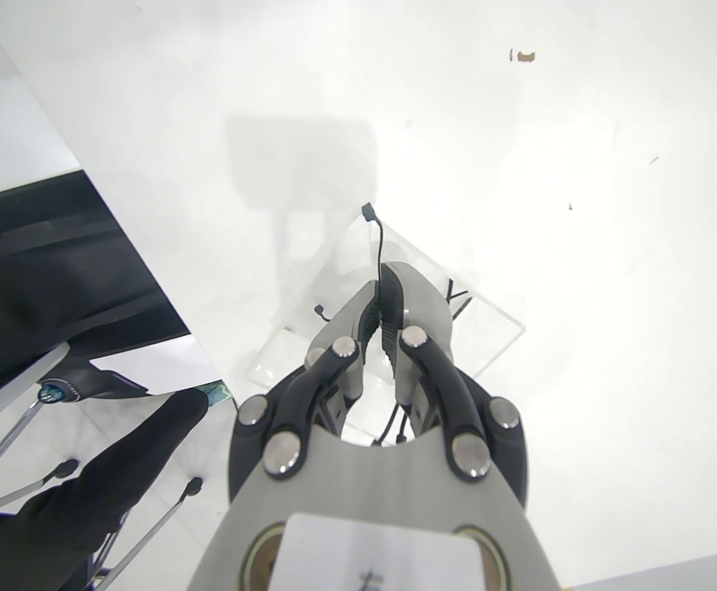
**Point (522, 69) is how far from the camera? In m, please.**
0.115

**Looking at this photo, what's the depth of point (597, 416)? In m, please.**
0.195

**Depth order question: does point (552, 318) come after point (103, 306) going away from the camera?**
No

**Estimate the camera's range to point (333, 470). In m, please.**
0.056

**Can you measure point (311, 33) to point (597, 416)? In m, please.**
0.304

**What's the z-distance of point (311, 33) from the camera? In m, please.**
0.106

